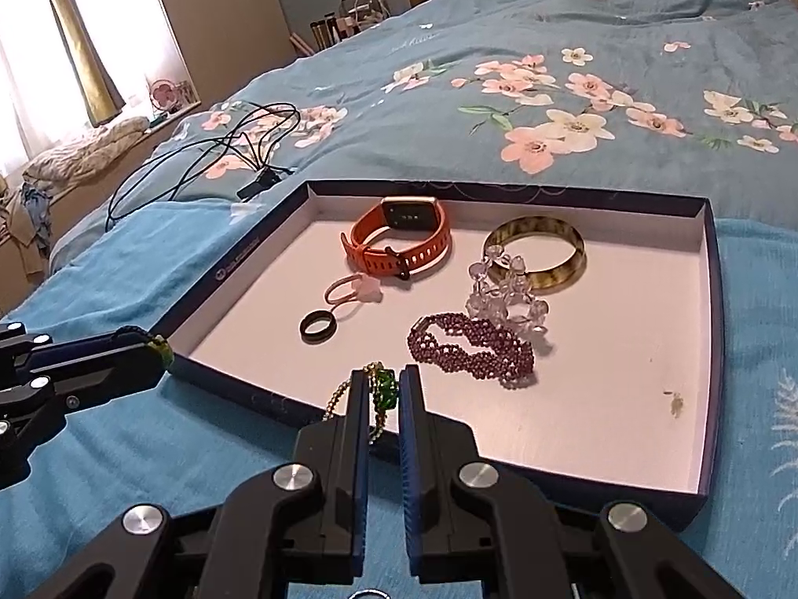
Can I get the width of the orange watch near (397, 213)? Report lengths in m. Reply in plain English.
Measured across, the orange watch near (397, 213) comes to 0.068 m.
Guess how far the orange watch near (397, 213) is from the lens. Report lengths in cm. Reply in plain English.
The orange watch near (397, 213) lies at roughly 33.3 cm from the camera.
